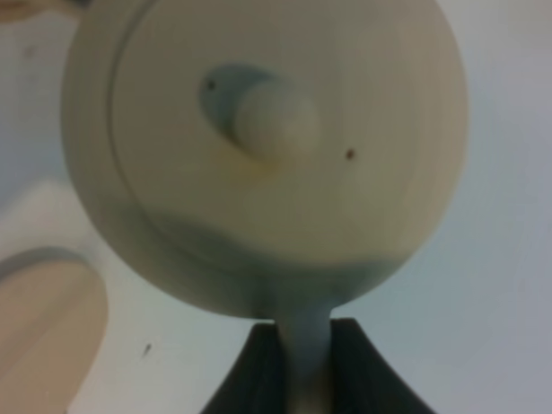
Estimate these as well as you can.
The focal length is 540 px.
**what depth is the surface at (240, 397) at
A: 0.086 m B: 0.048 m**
A

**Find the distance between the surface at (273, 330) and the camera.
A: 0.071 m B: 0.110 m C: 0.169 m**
B

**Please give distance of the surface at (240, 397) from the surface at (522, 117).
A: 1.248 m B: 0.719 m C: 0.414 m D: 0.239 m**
C

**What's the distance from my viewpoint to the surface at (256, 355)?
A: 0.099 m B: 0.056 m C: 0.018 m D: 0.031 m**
A

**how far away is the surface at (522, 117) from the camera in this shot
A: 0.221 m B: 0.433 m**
B

